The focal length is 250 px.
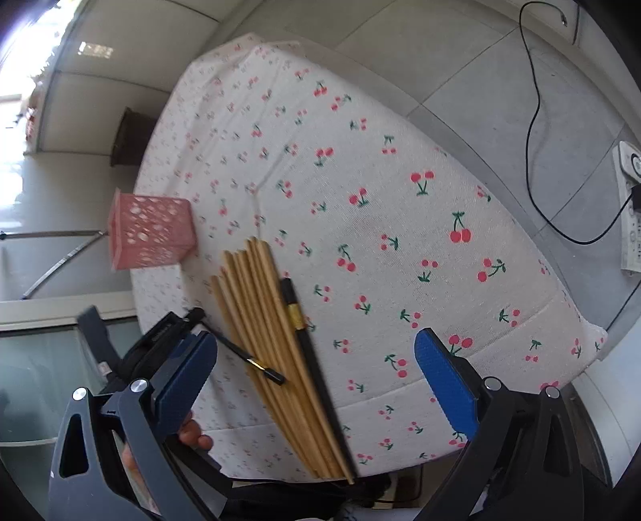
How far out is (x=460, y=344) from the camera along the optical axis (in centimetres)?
12.2

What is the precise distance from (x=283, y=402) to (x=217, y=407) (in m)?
0.16

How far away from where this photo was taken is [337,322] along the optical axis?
17.0 cm

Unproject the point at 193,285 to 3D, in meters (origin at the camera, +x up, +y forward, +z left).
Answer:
(-0.026, 0.288, 0.158)

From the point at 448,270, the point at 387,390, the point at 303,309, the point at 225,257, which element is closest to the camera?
the point at 448,270

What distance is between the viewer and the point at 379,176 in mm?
146

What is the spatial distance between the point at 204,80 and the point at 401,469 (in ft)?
1.72

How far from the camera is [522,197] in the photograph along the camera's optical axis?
273 mm

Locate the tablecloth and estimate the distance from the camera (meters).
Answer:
(381, 180), 0.146 meters

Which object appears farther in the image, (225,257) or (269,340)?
(225,257)

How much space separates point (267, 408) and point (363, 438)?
4.07 inches

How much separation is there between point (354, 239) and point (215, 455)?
1.484 feet

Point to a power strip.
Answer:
[630, 209]

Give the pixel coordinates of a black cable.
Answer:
[527, 148]

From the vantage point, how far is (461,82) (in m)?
0.30

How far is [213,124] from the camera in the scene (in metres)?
0.26

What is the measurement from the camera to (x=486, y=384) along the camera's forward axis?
0.201ft

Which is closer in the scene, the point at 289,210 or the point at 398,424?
the point at 398,424

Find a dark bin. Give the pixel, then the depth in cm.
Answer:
[128,136], 63.1 cm

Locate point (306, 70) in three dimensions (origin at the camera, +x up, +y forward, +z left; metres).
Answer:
(0.180, 0.176, 0.009)

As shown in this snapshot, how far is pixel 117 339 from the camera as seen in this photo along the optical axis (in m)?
0.46
